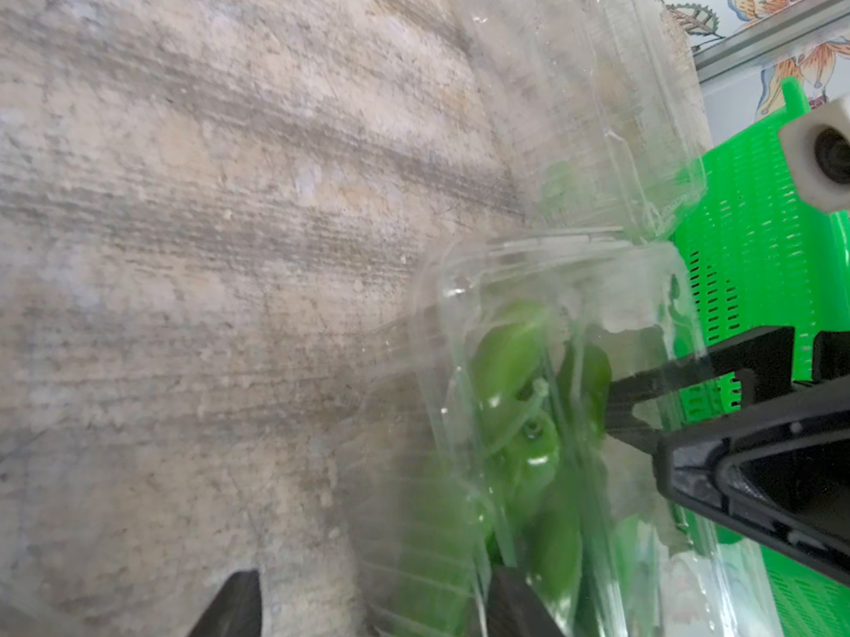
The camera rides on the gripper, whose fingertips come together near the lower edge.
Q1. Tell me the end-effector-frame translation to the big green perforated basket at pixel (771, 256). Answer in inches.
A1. The hand-frame displacement from the fingertips to the big green perforated basket at pixel (771, 256) is 9.6 inches right, 1.3 inches down and 9.4 inches forward.

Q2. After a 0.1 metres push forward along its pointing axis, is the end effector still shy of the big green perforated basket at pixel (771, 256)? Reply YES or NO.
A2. YES

